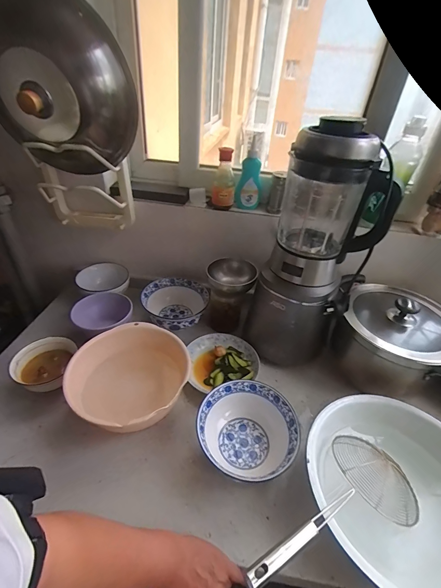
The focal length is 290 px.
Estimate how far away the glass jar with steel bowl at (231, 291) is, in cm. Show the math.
Edge pixels: (231, 257), (231, 333)
Actual size: about 19.3 cm
Size in the image = 333 - 257 = 76 px
Depth = focal length * actual size / size in the image = 290 * 19.3 / 76 = 73.6 cm
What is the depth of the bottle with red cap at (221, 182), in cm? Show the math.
Edge pixels: (227, 146), (221, 209)
Actual size: about 15.1 cm
Size in the image = sqrt((227 - 221)^2 + (209 - 146)^2) = 63 px
Depth = focal length * actual size / size in the image = 290 * 15.1 / 63 = 69.5 cm
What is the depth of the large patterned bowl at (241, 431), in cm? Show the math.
Edge pixels: (196, 433), (300, 433)
Actual size: about 18.7 cm
Size in the image = 300 - 196 = 104 px
Depth = focal length * actual size / size in the image = 290 * 18.7 / 104 = 52.1 cm
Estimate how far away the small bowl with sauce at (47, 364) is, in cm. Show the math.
Edge pixels: (9, 375), (76, 346)
Actual size: about 15.2 cm
Size in the image = sqrt((76 - 9)^2 + (375 - 346)^2) = 73 px
Depth = focal length * actual size / size in the image = 290 * 15.2 / 73 = 60.4 cm
